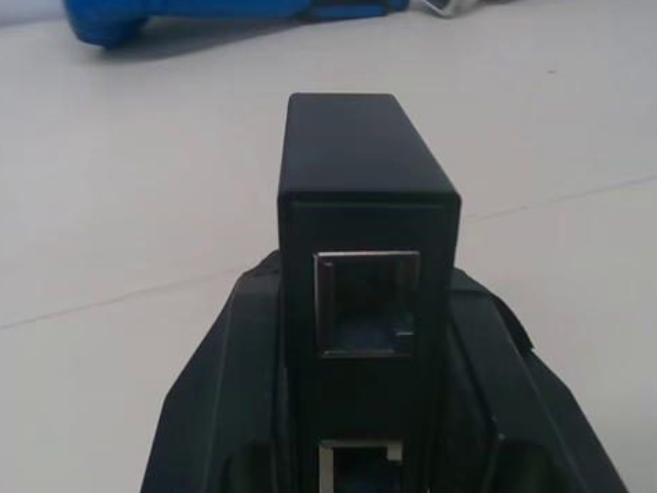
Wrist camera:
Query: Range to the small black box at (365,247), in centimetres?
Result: I'd estimate 6.4 cm.
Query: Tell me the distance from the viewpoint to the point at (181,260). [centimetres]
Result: I'd estimate 20.4 cm.
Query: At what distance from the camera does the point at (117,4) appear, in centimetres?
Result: Around 33.9 cm.
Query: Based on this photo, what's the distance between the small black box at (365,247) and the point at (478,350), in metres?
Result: Approximately 0.019 m.
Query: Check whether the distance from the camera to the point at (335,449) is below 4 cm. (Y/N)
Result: N
